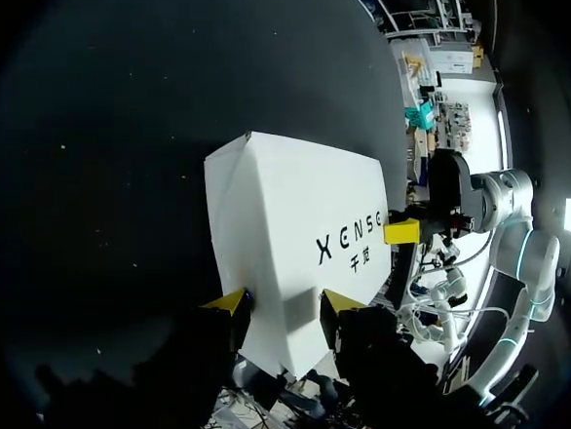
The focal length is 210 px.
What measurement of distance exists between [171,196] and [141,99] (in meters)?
0.06

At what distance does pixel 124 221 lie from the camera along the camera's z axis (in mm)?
82

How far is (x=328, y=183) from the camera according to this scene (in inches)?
4.97

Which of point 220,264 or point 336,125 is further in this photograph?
point 336,125

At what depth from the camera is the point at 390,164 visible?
0.40m

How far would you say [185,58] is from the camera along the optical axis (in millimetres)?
88

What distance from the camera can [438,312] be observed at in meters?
0.95

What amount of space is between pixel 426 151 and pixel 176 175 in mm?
3986

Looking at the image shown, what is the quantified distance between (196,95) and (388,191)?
0.41 metres

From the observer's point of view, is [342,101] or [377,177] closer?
[377,177]

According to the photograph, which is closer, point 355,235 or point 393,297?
point 355,235

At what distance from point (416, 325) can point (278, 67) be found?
183.3 cm

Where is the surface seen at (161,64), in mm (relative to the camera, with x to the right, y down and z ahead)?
(-72, -87, 79)

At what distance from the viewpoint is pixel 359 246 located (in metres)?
0.16

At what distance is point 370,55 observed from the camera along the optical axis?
0.31 m

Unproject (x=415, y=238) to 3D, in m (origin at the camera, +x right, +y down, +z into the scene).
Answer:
(0.139, 0.025, 0.188)

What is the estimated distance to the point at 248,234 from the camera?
9.7 cm

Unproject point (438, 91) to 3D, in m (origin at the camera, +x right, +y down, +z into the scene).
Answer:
(3.493, -2.837, 3.070)

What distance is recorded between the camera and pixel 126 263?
0.275 ft

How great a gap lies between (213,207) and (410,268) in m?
1.34

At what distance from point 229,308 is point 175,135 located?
0.312ft

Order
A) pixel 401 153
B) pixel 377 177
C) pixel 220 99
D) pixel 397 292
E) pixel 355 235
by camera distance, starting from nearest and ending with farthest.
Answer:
pixel 220 99 → pixel 355 235 → pixel 377 177 → pixel 401 153 → pixel 397 292

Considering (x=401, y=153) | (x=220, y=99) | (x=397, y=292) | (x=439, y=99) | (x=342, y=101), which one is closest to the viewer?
(x=220, y=99)
